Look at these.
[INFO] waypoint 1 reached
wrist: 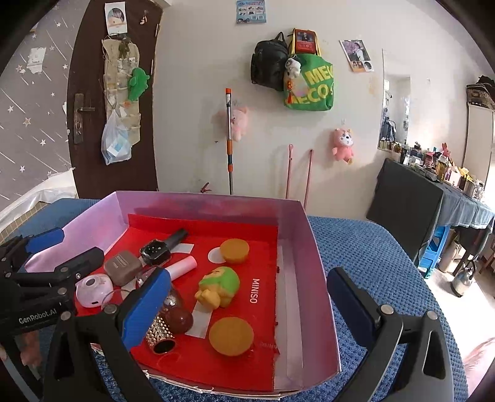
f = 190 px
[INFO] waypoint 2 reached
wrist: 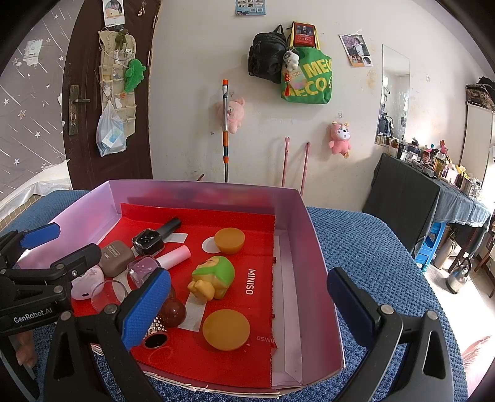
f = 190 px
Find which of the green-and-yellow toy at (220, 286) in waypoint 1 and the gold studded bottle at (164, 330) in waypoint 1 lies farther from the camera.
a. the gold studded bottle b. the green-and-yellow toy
b
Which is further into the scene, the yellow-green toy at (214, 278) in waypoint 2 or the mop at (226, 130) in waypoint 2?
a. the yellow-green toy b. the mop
b
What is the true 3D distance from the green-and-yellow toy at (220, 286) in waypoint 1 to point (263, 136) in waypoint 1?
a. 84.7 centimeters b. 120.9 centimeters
b
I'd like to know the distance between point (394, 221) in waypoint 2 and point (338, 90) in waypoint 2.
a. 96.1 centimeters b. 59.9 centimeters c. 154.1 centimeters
a
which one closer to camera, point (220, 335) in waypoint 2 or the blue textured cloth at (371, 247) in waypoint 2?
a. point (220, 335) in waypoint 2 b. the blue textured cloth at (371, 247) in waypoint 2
a
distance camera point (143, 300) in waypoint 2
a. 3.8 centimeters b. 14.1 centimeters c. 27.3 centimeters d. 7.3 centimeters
d
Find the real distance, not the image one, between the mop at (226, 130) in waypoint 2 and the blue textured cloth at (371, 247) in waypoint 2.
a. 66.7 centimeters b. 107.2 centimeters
b
